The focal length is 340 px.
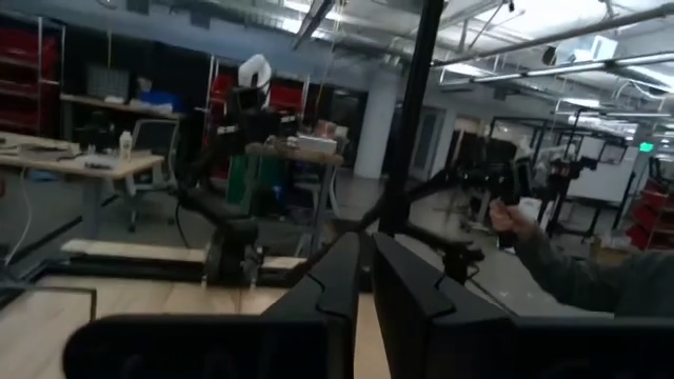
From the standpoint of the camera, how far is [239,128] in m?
0.66

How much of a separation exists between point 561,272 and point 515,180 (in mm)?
207

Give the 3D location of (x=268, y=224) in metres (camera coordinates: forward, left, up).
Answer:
(2.858, 0.599, -0.268)

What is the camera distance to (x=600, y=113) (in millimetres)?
4518

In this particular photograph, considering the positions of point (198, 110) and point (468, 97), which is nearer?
point (198, 110)

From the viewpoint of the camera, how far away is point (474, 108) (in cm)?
471.9

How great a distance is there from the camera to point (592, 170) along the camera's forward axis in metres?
4.03

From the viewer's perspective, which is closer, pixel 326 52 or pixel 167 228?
pixel 167 228

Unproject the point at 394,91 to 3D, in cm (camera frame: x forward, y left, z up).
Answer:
(501.5, -80.7, 149.7)

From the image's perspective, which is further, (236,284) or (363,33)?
(363,33)

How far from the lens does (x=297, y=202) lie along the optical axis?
287.0 centimetres

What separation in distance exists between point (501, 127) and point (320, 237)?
342.8cm

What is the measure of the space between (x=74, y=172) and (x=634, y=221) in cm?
515.0

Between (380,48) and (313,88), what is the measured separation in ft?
3.85

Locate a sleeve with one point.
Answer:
(590, 276)

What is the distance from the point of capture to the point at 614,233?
4.08 metres

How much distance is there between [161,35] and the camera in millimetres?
4065

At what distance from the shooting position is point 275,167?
2934mm
